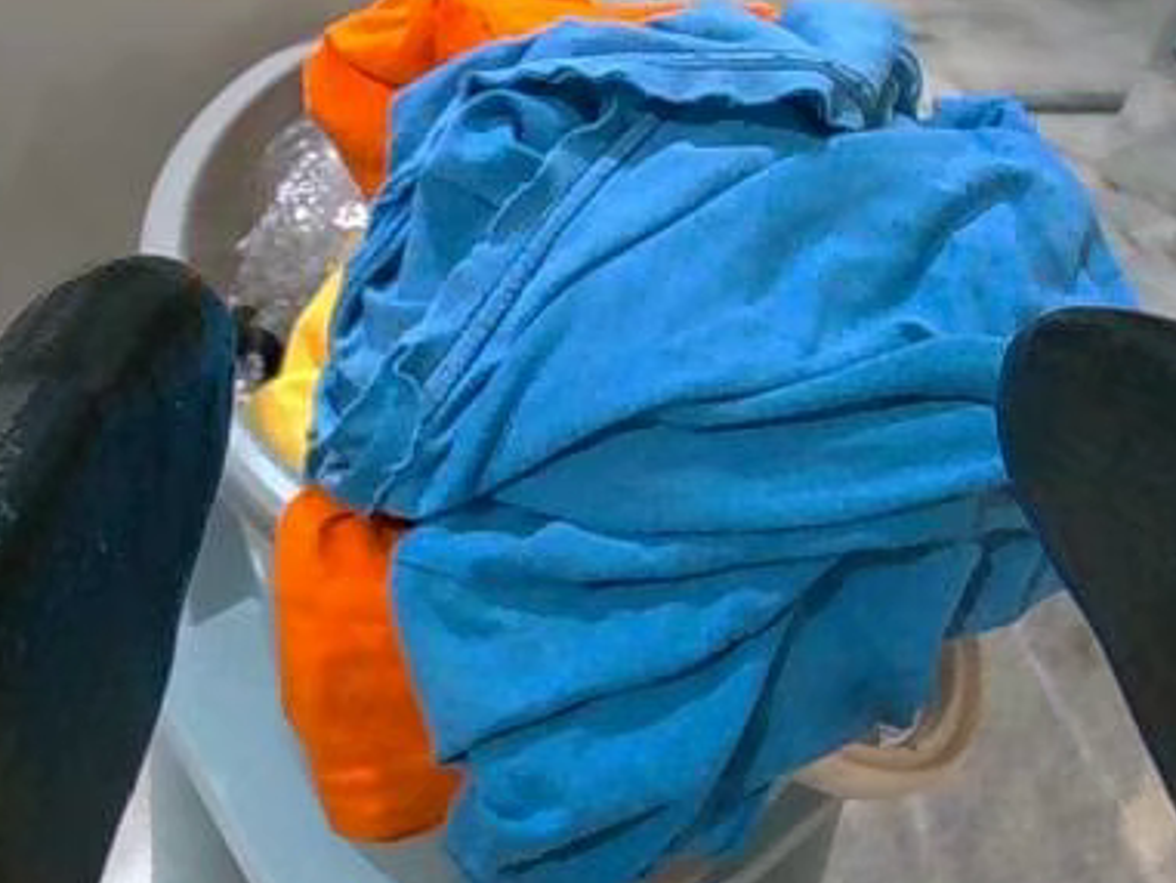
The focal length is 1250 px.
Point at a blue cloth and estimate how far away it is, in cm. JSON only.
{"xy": [680, 313], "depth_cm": 31.6}
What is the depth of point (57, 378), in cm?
7.4
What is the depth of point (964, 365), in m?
0.31
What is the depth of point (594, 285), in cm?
32.2
